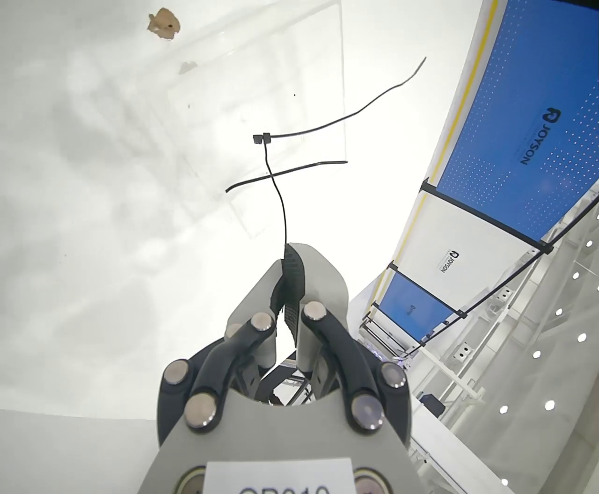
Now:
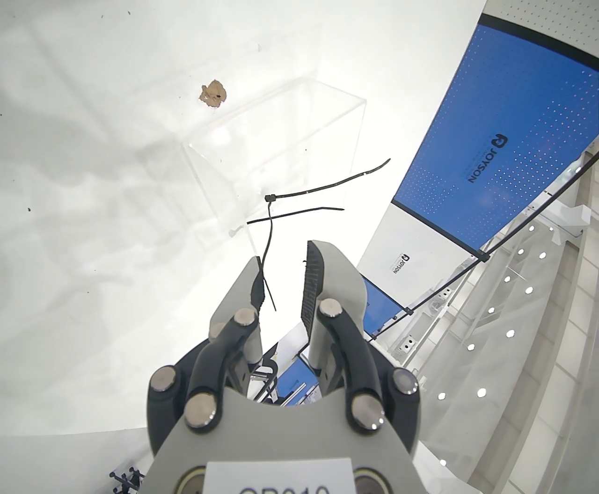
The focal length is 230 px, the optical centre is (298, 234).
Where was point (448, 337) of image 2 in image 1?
[510, 343]
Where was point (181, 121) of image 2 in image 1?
[132, 54]
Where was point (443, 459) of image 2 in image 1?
[505, 478]
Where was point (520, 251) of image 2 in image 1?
[589, 244]
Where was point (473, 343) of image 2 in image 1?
[539, 350]
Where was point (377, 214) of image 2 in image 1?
[407, 193]
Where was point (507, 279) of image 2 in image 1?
[576, 275]
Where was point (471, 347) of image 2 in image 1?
[536, 354]
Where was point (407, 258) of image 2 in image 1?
[456, 255]
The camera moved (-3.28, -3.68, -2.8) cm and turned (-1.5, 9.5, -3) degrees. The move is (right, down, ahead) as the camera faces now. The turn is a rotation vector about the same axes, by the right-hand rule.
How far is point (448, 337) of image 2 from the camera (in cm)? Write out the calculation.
Match in image 1: (510, 343)
Lens distortion: too large to triangulate
Estimated depth: about 436.0 cm
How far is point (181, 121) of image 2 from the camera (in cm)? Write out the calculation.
Match in image 1: (132, 54)
Lens distortion: too large to triangulate
Estimated depth: about 11.7 cm
